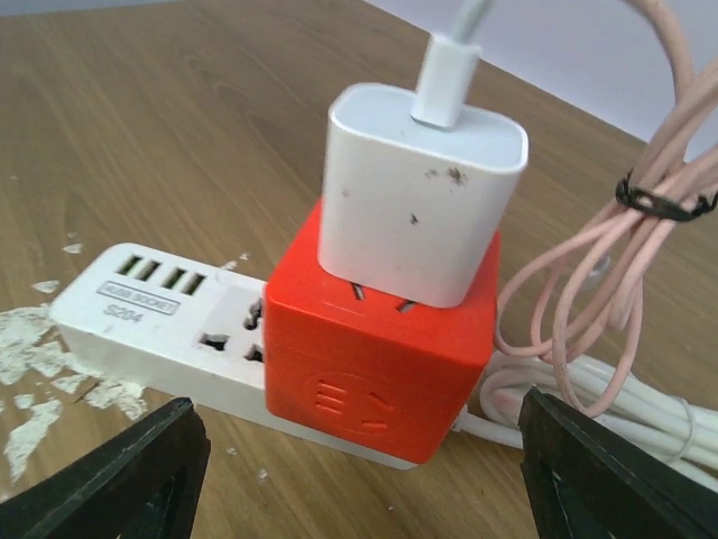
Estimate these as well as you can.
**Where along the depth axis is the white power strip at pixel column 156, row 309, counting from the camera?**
17.6 cm.

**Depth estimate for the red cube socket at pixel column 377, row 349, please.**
11.1 cm.

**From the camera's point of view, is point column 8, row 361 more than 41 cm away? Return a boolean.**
False

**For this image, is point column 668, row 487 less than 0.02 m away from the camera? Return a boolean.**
False

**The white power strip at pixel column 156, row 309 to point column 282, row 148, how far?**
18.3 cm.

